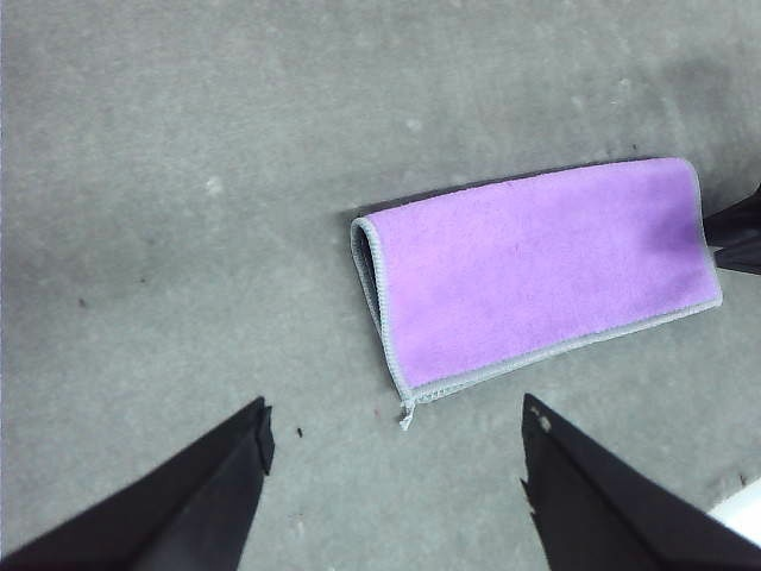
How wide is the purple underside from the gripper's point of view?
Approximately 105 mm.
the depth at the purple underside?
Approximately 332 mm.
